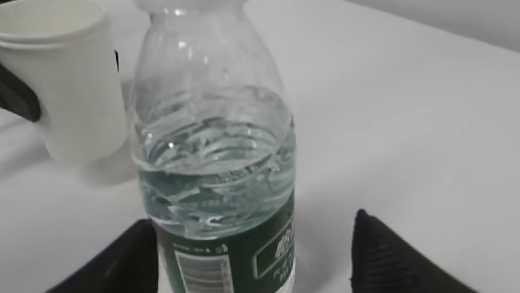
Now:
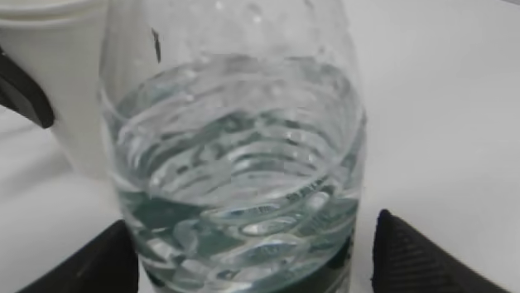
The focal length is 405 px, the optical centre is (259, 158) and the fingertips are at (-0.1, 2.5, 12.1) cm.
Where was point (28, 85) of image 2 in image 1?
[24, 89]
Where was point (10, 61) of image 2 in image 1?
[9, 72]
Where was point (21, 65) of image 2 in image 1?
[19, 75]
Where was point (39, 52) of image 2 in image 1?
[35, 66]
